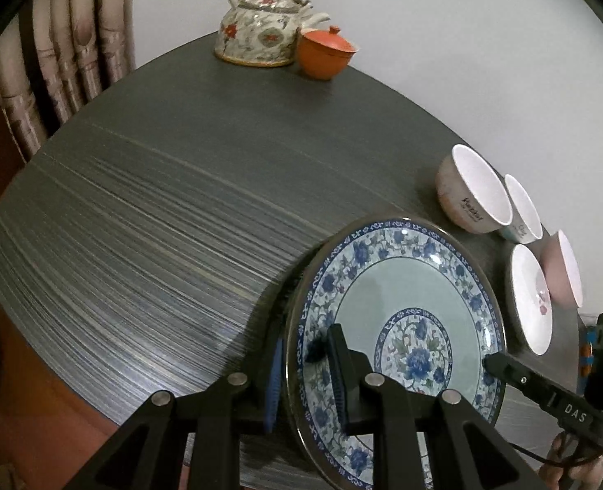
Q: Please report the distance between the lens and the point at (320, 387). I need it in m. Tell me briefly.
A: The estimated depth of the point at (320, 387) from the camera is 0.106 meters.
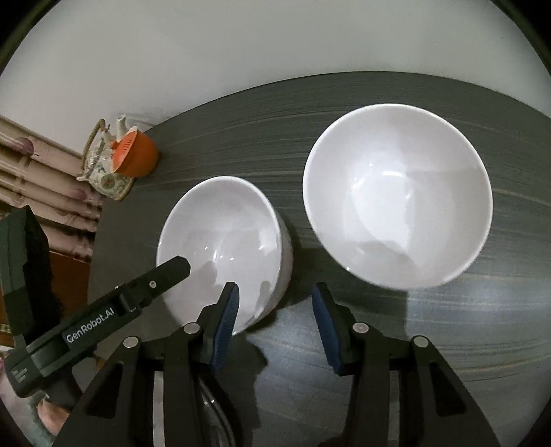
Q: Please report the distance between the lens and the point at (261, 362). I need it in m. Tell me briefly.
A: The estimated depth of the point at (261, 362) from the camera is 0.166 meters.
